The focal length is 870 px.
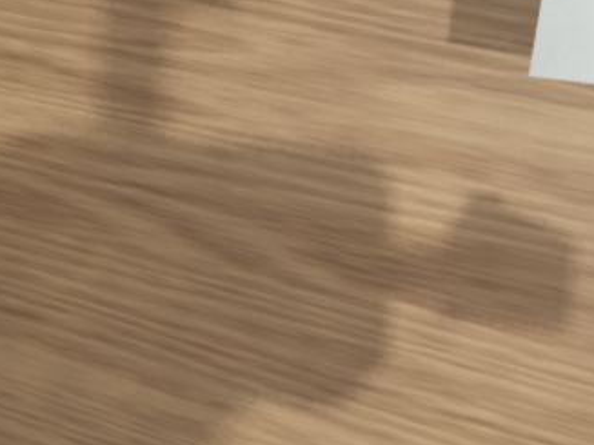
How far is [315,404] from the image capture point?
261 mm

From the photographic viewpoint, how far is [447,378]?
0.243 metres

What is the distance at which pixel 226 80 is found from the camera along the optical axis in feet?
0.819

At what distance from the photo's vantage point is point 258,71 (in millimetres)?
245

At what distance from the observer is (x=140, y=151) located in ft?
0.869

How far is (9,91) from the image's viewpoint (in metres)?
0.278

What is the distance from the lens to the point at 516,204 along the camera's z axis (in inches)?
8.91

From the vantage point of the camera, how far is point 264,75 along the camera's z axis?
0.804ft
